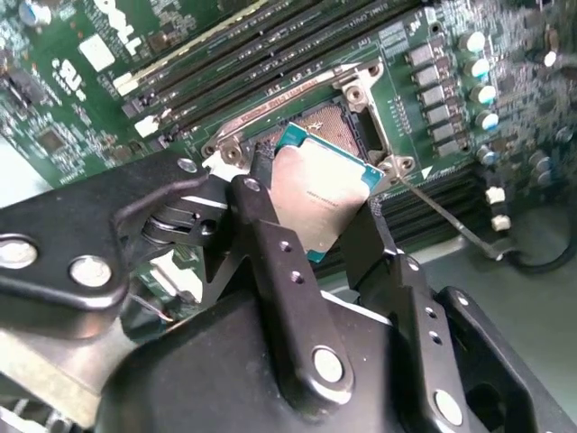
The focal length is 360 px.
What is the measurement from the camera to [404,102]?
0.18 m

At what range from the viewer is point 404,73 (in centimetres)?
17.4

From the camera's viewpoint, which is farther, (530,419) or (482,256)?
(482,256)

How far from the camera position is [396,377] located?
76 millimetres

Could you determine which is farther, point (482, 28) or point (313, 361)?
point (482, 28)

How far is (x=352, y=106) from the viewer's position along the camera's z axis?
18.1cm

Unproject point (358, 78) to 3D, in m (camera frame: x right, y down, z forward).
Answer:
(0.034, -0.066, 0.173)

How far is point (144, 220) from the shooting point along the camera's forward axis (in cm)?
8.9

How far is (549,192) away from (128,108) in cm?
23.8

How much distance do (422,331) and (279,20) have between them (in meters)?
0.14

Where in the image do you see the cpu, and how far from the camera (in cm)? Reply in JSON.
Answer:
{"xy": [319, 194], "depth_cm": 14.7}

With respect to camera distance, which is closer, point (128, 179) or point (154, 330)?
point (128, 179)

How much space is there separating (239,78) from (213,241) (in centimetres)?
9.7

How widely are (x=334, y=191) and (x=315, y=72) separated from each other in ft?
0.21

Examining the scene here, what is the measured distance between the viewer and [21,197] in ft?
0.75

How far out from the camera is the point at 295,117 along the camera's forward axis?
184 mm

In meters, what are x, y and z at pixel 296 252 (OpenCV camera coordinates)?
(0.002, 0.009, 0.086)

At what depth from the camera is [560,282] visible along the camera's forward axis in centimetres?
17.9
